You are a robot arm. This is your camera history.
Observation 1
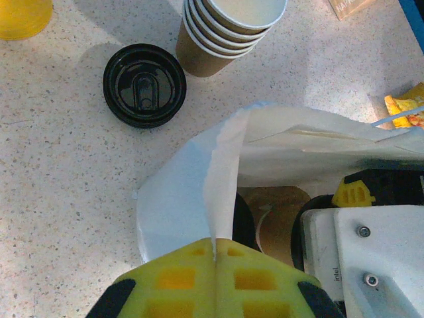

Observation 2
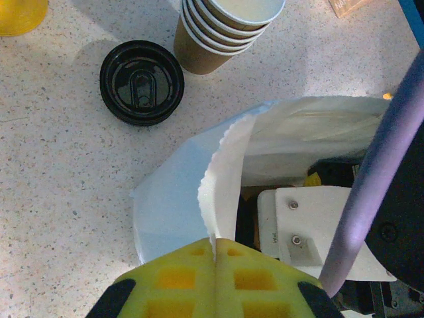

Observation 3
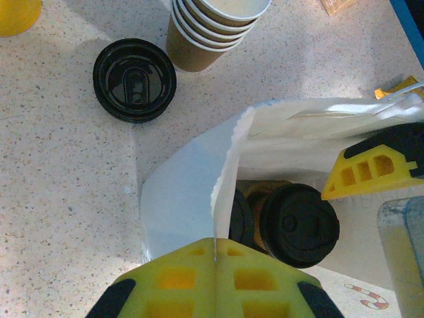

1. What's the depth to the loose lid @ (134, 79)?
301 mm, roughly.
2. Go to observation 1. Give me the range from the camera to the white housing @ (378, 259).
The depth is 111 mm.
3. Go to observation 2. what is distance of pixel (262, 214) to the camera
Estimated at 164 mm.
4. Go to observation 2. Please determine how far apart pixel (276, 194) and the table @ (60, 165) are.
I get 241 mm.
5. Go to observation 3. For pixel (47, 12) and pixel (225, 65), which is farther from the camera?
That would be pixel (225, 65).
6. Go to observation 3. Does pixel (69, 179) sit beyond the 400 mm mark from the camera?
No
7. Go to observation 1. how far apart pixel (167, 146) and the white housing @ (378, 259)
Roughly 260 mm in a straight line.
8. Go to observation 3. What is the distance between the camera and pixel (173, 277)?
Roughly 72 mm.
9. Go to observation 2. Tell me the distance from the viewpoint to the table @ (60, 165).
Somewhere near 282 mm.
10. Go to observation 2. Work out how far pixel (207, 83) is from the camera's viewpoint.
It's roughly 356 mm from the lens.
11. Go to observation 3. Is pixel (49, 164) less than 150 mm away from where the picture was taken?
No
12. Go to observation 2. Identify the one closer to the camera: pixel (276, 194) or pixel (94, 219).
Pixel (276, 194), by the look of it.
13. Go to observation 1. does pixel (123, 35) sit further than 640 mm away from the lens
No
